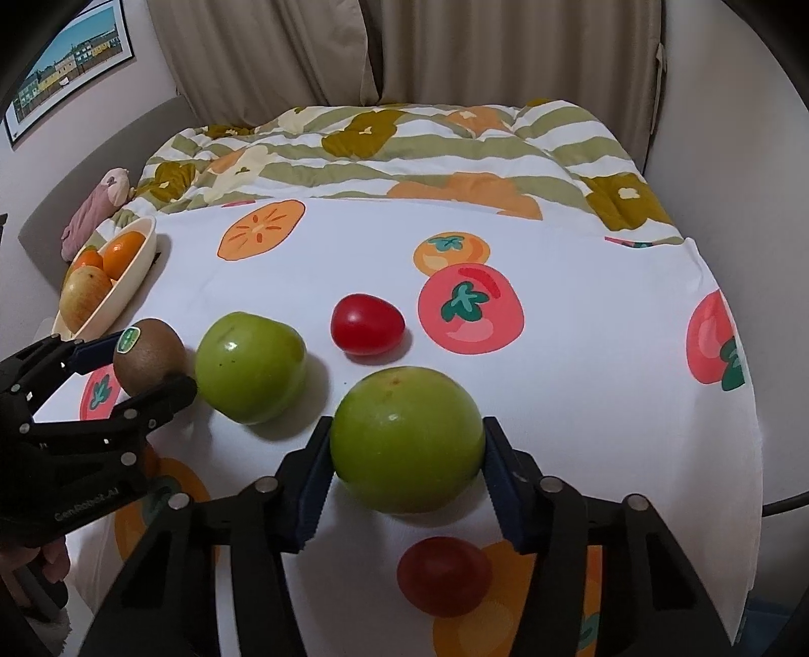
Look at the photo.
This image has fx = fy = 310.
[request] Judging by the photo, is the kiwi more to the left or more to the right than the large smooth green round fruit near x=405, y=429?
[reply] Left.
[request] Does the large smooth green round fruit near x=405, y=429 measure less than 10cm in width? True or false?
[reply] True.
